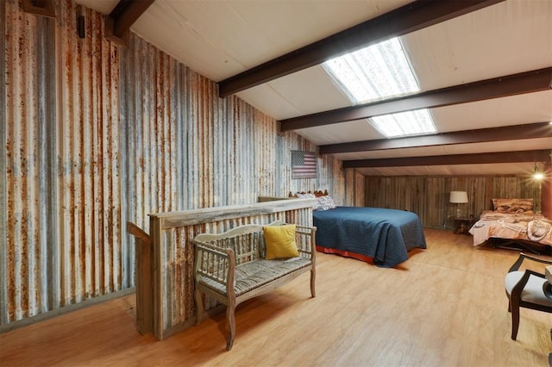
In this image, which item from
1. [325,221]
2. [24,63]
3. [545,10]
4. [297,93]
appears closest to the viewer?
[545,10]

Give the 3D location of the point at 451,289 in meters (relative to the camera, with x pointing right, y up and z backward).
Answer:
(2.05, -1.24, -3.02)

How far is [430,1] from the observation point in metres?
1.97

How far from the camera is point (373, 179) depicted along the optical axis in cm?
780

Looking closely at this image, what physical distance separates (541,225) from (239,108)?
5386 mm

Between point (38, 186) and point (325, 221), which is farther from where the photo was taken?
point (325, 221)

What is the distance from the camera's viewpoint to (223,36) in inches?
108

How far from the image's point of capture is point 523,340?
2045 millimetres

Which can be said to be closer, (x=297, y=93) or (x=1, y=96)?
(x=1, y=96)

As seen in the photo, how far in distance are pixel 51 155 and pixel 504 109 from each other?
17.6 ft

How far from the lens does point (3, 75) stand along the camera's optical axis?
7.21 ft

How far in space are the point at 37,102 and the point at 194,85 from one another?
174 centimetres

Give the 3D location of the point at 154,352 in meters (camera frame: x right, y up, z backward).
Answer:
(-0.91, -1.27, -1.93)

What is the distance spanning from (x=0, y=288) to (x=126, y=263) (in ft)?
3.22

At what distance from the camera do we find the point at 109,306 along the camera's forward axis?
8.74 ft

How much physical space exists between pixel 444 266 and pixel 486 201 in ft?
11.2

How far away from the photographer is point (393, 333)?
2.16 m

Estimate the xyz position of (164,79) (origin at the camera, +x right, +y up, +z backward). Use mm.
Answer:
(-1418, 1319, -3273)

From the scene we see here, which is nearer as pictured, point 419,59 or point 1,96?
point 1,96

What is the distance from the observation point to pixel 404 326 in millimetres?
2270

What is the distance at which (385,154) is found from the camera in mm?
6180

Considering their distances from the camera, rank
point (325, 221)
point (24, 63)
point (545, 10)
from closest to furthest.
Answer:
point (545, 10)
point (24, 63)
point (325, 221)

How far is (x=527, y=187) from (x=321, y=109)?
5.02 metres
